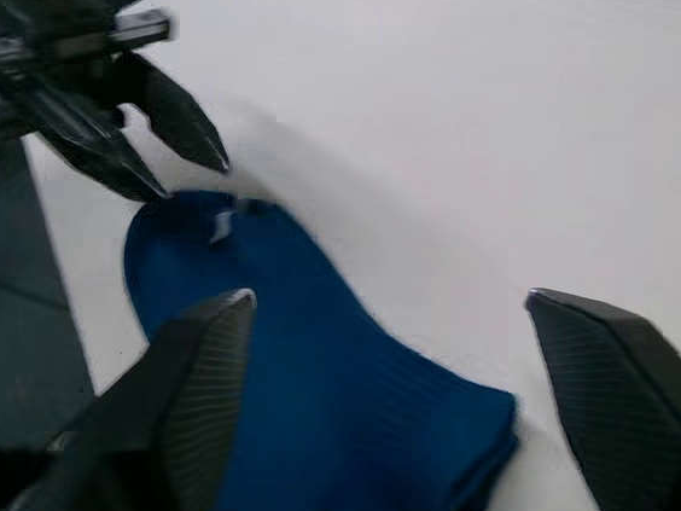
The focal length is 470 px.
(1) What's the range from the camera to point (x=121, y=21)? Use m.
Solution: 0.213 m
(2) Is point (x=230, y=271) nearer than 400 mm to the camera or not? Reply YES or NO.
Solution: YES
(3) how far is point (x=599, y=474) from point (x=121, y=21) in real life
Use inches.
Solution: 9.5 in
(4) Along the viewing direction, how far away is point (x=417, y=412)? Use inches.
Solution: 6.1 in
